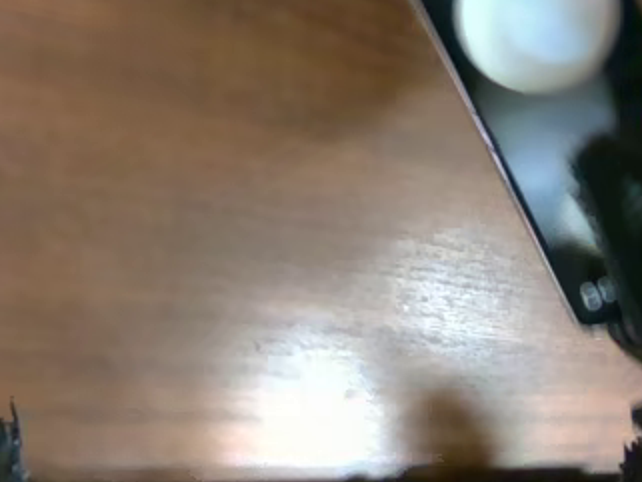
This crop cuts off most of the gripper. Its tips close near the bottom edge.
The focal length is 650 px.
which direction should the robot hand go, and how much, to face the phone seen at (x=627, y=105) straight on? Roughly 4.2 inches right and 0.5 inches up.
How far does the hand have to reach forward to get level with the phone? Approx. 6.2 inches.
